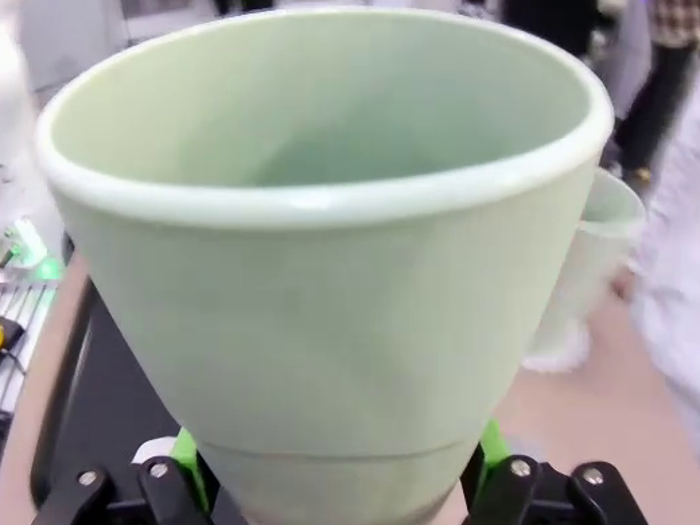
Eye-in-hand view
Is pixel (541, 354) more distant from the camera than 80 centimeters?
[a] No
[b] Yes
[a]

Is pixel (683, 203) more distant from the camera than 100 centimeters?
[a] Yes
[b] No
[b]

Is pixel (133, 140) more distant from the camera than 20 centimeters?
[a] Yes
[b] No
[b]

